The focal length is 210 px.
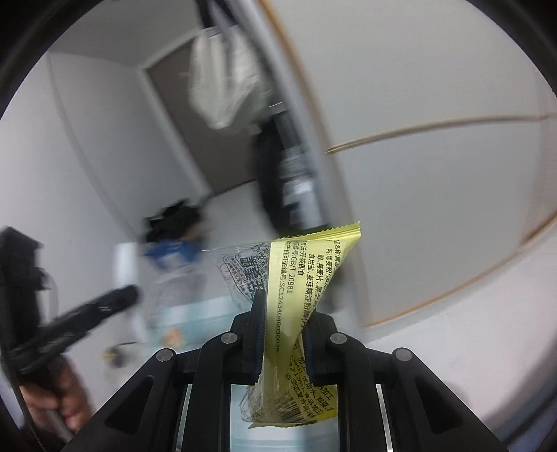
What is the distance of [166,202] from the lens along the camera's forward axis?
1758 mm

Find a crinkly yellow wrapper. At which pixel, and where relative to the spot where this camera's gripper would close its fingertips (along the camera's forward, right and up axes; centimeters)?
(306,278), offset (-3.6, 0.9, 2.0)

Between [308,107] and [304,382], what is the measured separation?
0.966 ft

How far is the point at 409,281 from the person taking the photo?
475 millimetres

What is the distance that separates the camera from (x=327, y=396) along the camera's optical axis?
3.16 inches

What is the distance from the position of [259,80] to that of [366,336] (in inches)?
30.59

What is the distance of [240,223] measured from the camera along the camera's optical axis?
173.0cm

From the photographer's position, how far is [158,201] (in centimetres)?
163.5

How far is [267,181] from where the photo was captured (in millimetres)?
493

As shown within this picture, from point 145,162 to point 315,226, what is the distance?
183.6 cm

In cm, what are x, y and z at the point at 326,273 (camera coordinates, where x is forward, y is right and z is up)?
(9.5, 1.9, -1.5)

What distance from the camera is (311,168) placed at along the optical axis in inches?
18.08

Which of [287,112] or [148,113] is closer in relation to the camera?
[287,112]

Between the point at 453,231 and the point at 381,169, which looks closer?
the point at 381,169

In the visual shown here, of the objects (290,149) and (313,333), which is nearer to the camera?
(313,333)

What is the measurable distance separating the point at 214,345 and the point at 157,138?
95.77 inches

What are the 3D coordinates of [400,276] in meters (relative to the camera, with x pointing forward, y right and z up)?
(0.460, 0.285, -0.087)

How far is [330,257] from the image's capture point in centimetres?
9.7
